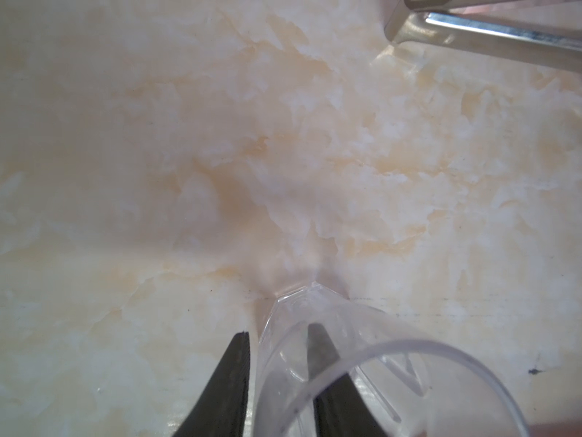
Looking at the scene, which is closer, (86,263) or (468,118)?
(86,263)

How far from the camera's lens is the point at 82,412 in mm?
132

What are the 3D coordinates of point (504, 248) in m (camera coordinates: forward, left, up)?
(0.182, -0.151, -0.019)

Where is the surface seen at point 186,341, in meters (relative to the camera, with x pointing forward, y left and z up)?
(0.142, 0.061, -0.067)

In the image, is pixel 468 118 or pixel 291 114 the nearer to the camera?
pixel 291 114

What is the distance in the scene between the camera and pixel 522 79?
184mm

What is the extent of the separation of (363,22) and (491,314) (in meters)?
0.207

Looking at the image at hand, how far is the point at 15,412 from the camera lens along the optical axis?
12.6 cm

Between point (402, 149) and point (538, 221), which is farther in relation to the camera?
point (538, 221)

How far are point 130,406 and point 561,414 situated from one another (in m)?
0.292

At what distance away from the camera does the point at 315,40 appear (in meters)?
0.154

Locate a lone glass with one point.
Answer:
[378, 359]

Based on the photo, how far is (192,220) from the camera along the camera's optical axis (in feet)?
0.463

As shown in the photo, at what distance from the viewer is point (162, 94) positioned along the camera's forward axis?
0.448 ft

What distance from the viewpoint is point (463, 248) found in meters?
0.176

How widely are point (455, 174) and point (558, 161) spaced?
87 mm

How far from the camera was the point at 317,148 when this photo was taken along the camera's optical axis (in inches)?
6.10

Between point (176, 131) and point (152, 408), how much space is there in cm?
14.9
